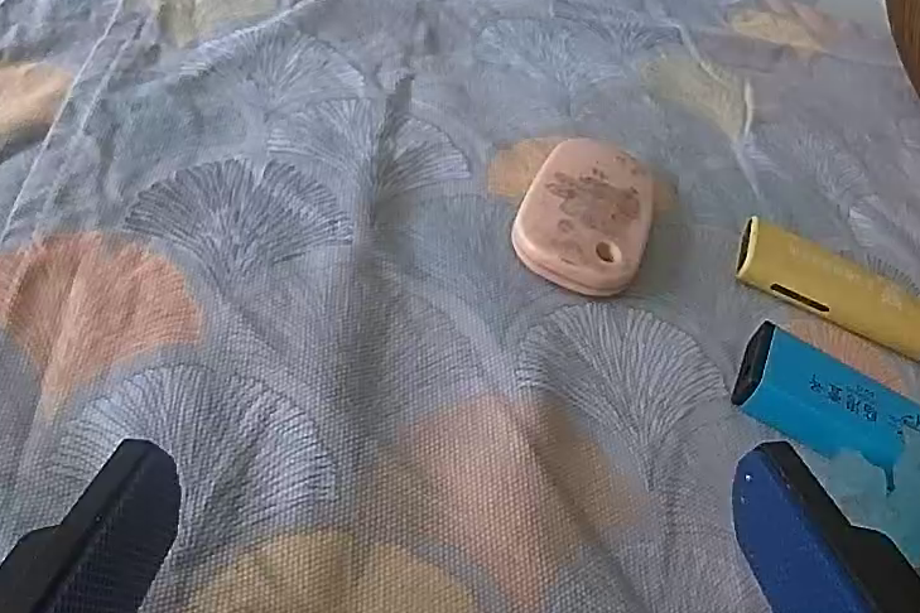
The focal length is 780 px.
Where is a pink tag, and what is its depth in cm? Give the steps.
Pixel: (593, 216)
Endpoints: (524, 196), (649, 237)
Size in pixels = √((649 - 524)² + (237 - 196)²) = 132 px
True size ≈ 3.5 cm
Distance = focal length · true size / size in pixels = 780 · 3.5 / 132 = 20.7 cm
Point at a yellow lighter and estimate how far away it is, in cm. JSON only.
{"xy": [843, 289], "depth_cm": 20.5}
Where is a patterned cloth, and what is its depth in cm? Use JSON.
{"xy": [231, 178], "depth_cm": 19.6}
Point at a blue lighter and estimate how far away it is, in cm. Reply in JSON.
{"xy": [849, 405], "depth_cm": 17.3}
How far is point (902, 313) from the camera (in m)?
0.201
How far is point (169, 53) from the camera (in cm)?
22.6
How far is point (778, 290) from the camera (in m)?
0.208
